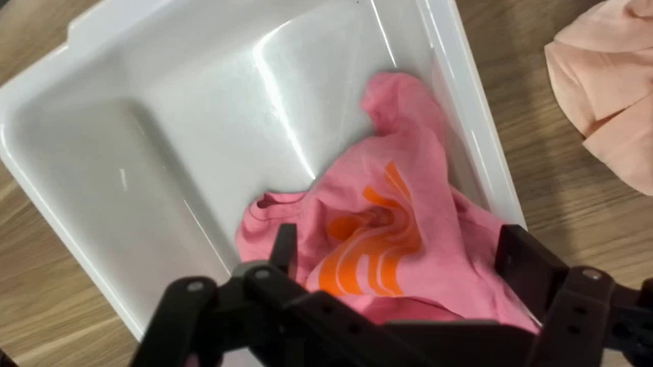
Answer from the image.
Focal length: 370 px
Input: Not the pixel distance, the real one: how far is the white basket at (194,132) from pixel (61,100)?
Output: Roughly 9.6 centimetres
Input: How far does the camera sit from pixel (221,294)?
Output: Roughly 11.2 centimetres
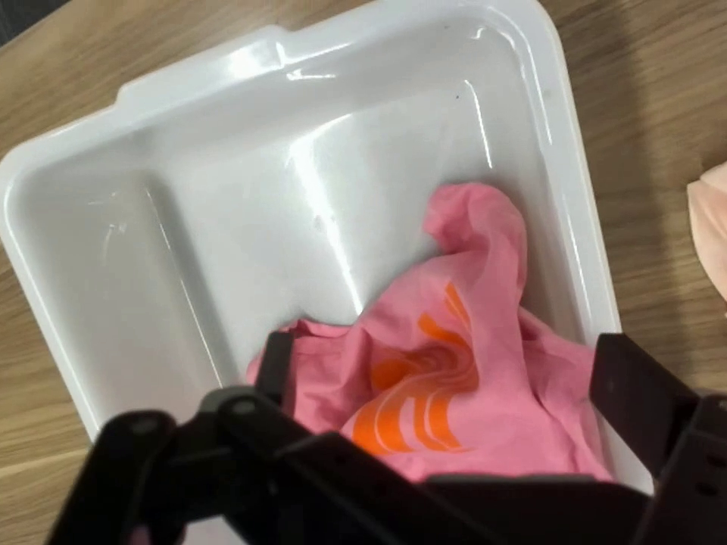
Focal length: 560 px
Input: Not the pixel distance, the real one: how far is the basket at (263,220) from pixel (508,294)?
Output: Roughly 17.5 centimetres
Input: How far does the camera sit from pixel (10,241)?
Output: Roughly 27.7 centimetres
